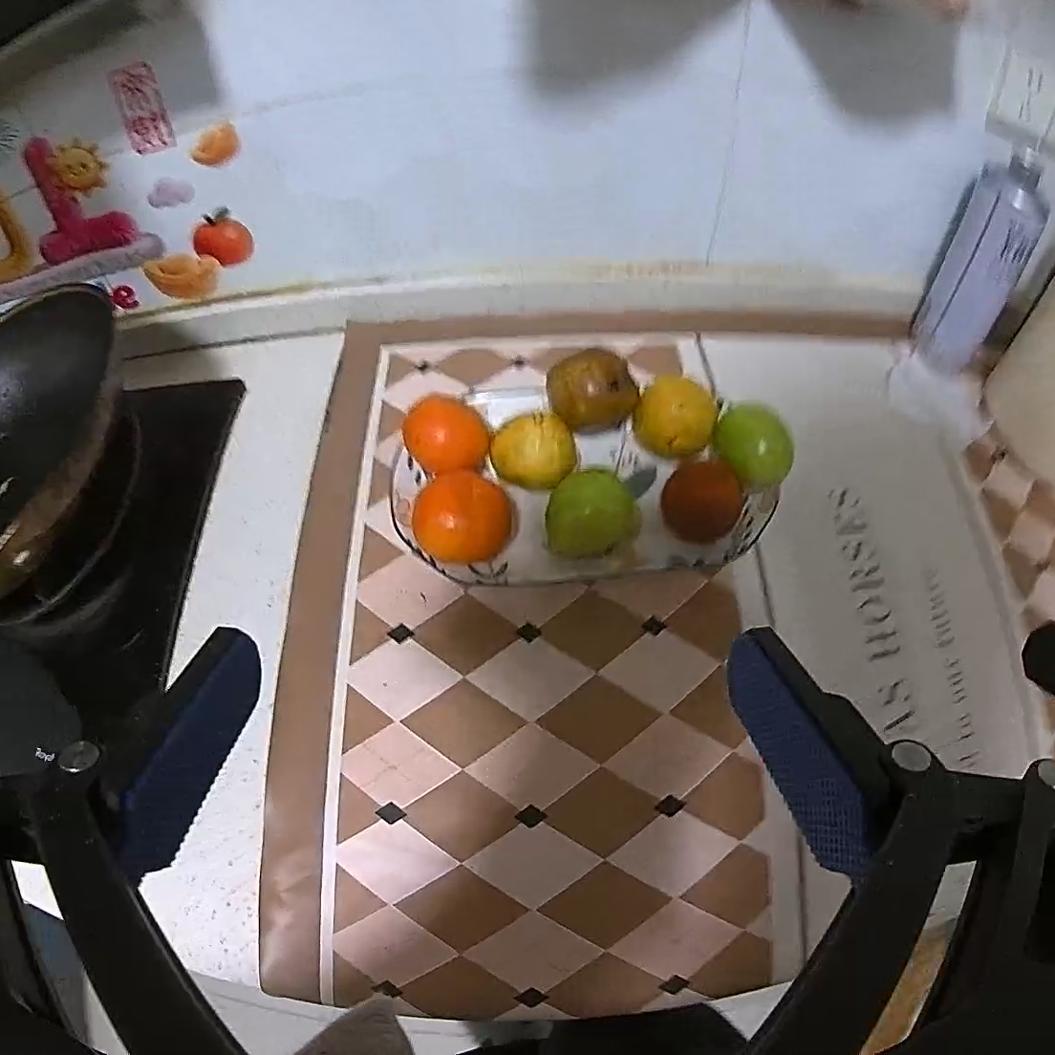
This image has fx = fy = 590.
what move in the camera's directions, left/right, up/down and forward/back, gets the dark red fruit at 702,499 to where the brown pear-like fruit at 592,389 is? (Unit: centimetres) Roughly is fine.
left by 6 centimeters, up by 7 centimeters and forward by 3 centimeters
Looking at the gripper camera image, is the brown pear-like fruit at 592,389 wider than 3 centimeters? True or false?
true
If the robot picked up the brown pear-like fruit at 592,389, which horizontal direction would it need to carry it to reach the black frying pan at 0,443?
left
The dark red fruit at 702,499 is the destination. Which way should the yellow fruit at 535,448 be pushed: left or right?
right
